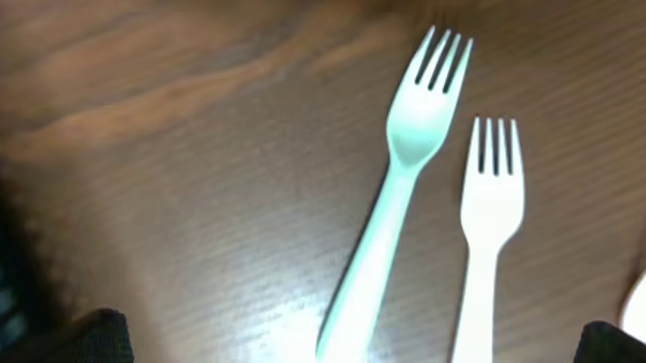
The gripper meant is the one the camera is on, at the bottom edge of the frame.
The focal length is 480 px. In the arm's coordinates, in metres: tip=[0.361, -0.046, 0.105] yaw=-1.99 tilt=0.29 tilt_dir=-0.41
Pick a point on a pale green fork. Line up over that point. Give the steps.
Pale green fork: at (396, 196)
Going straight down, the gripper lands at: (350, 224)
Gap right in the picture ≈ 0.020 m
Gap up in the picture ≈ 0.012 m
Picture right, in the arm's axes = (cos(yaw), sin(yaw)) = (cos(-1.99), sin(-1.99)) = (-0.407, -0.913)
Picture up, in the arm's axes = (-sin(yaw), cos(yaw)) = (0.913, -0.407)
Move = gap right * picture right + gap up * picture up = 0.020 * (-0.407, -0.913) + 0.012 * (0.913, -0.407) = (0.003, -0.023) m
New position = tip + move = (0.361, -0.046) + (0.003, -0.023) = (0.364, -0.069) m
Distance to move = sqrt(0.003^2 + (-0.023)^2) = 0.023 m
Lined up to begin with (within 0.02 m)? 0.023 >= 0.02, so no
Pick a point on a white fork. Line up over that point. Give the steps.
White fork: at (479, 270)
Going straight down, the gripper lands at: (350, 224)
Gap right in the picture ≈ 0.058 m
Gap up in the picture ≈ -0.020 m
Picture right, in the arm's axes = (cos(yaw), sin(yaw)) = (cos(-1.99), sin(-1.99)) = (-0.407, -0.913)
Picture up, in the arm's axes = (-sin(yaw), cos(yaw)) = (0.913, -0.407)
Move = gap right * picture right + gap up * picture up = 0.058 * (-0.407, -0.913) + (-0.020) * (0.913, -0.407) = (-0.042, -0.045) m
New position = tip + move = (0.361, -0.046) + (-0.042, -0.045) = (0.319, -0.091) m
Distance to move = sqrt((-0.042)^2 + (-0.045)^2) = 0.062 m
Lined up to begin with (within 0.02 m)? 0.062 >= 0.02, so no
